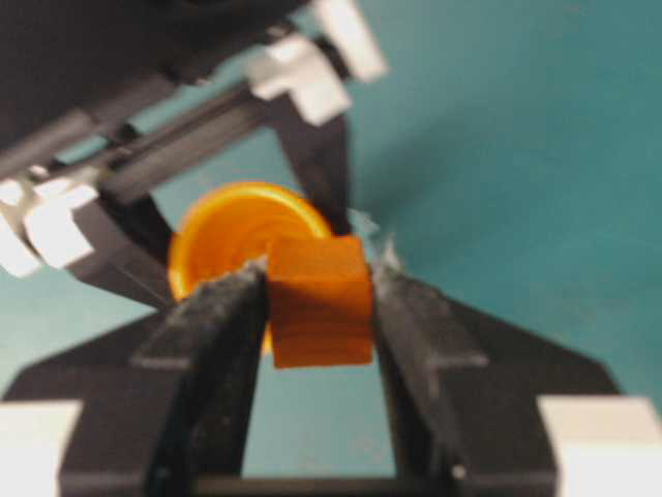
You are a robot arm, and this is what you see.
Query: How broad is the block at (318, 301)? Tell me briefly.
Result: 21 millimeters, roughly.
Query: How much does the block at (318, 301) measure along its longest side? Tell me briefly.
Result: Estimated 30 millimeters.
